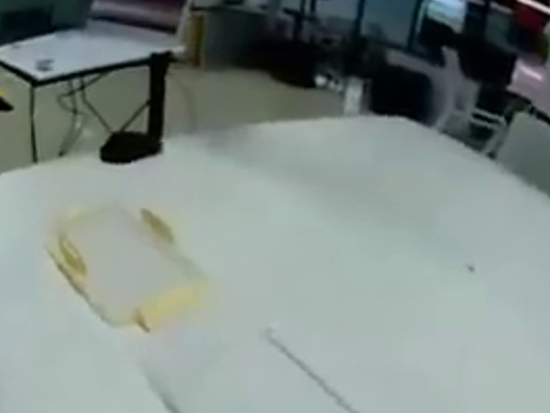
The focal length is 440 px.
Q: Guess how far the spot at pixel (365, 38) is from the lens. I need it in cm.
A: approximately 455.2 cm
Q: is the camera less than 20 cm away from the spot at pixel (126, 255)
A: no
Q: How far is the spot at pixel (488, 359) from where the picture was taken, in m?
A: approximately 0.377 m
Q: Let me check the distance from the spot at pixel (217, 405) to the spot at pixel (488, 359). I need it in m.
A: approximately 0.269 m
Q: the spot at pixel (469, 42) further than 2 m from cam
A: yes
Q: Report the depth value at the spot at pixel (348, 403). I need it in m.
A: approximately 0.304 m
